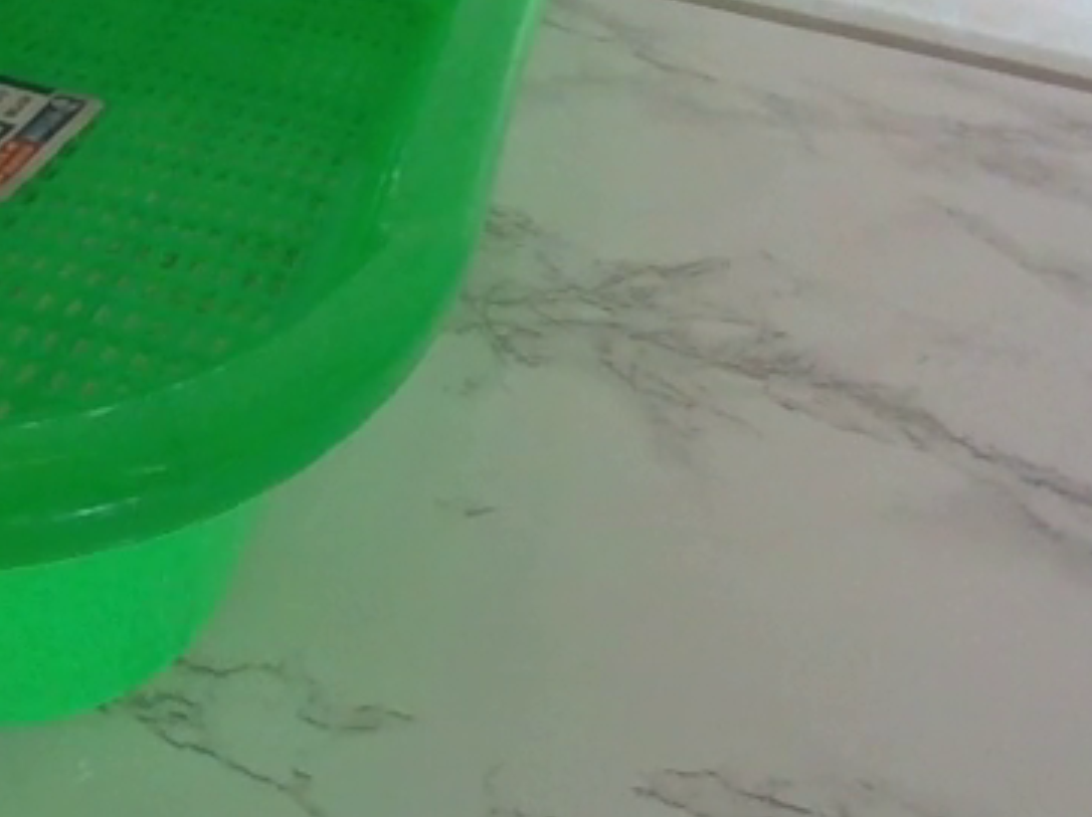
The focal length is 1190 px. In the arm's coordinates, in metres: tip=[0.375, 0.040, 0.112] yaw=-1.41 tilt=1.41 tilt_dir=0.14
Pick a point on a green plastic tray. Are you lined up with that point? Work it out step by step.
Green plastic tray: at (441, 218)
Spot straight below the gripper: below the picture
Error right in the picture ≈ -0.013 m
Error up in the picture ≈ 0.077 m
Picture right, in the arm's axes = (cos(yaw), sin(yaw)) = (cos(-1.41), sin(-1.41)) = (0.160, -0.987)
Picture up, in the arm's axes = (-sin(yaw), cos(yaw)) = (0.987, 0.160)
Move = error right × picture right + error up × picture up = -0.013 × (0.160, -0.987) + 0.077 × (0.987, 0.160) = (0.074, 0.025) m
Goal = tip + move = (0.375, 0.040) + (0.074, 0.025) = (0.449, 0.065) m
Length of the move = √(0.074² + 0.025²) = 0.078 m
Lined up (within 0.02 m)? 0.078 ≥ 0.02, so no
